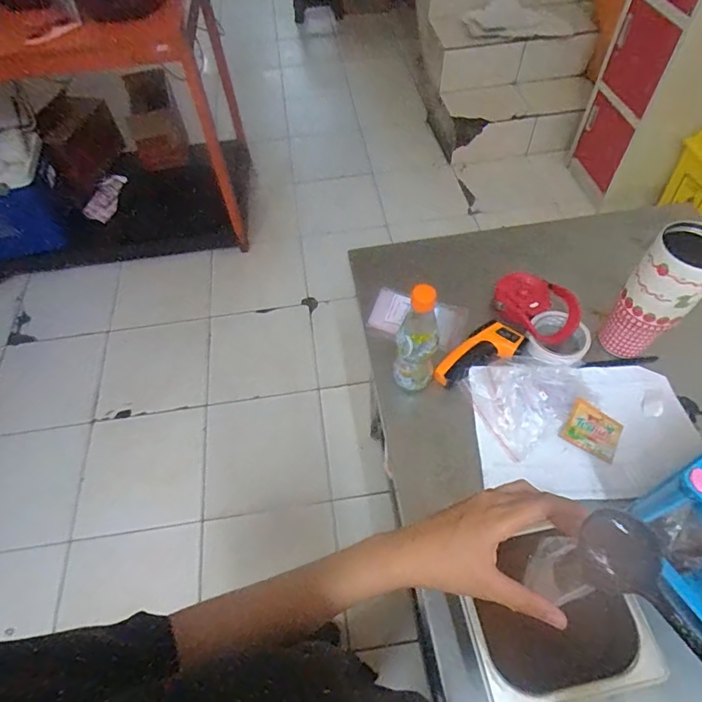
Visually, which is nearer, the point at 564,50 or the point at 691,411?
the point at 691,411

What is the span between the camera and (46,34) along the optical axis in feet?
3.832

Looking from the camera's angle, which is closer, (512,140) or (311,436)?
(311,436)

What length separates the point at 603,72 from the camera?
1955 millimetres

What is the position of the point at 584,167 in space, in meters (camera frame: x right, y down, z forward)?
(1.049, -0.827, 2.113)

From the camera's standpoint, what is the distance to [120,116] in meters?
1.681

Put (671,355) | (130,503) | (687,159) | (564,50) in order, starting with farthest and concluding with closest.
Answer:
(564,50) > (687,159) > (130,503) > (671,355)

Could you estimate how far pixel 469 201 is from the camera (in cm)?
222.8

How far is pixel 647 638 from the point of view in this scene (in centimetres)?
46.6

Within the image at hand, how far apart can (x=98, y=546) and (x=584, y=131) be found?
259.3 cm

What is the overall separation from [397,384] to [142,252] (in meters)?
1.915

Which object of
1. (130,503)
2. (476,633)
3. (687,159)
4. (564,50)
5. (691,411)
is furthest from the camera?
(564,50)

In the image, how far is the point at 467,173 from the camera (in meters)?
2.246

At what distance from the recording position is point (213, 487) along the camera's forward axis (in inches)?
65.36

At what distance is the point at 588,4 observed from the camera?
2115 mm

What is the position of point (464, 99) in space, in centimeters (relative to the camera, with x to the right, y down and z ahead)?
(53.8, -119.5, 223.0)

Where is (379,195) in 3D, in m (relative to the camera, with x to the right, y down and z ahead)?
(0.137, -0.740, 2.228)

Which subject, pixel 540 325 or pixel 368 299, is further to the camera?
pixel 368 299

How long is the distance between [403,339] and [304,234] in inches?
58.73

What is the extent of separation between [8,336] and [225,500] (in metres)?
1.121

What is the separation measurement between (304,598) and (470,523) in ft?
0.467

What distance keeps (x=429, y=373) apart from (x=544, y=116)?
6.710ft

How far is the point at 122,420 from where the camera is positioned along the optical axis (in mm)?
1785
